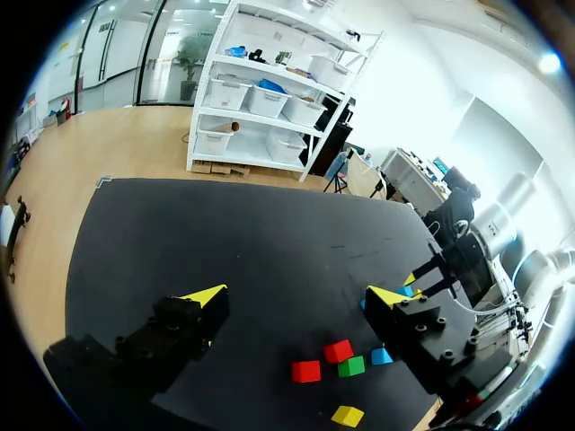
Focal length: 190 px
Judging from the image, how far is pixel (271, 92) from pixel (136, 218)?
A: 131 cm
B: 220 cm
Answer: A
From the camera, how far is pixel (136, 218)?
A: 25 cm
B: 14 cm
Answer: A
how far away is pixel (271, 92) from the camera in this shot
A: 58 cm
B: 41 cm
C: 82 cm
D: 116 cm
Answer: D
Estimate depth: pixel (366, 183).
A: 456 cm
B: 137 cm
C: 204 cm
D: 305 cm
Answer: B
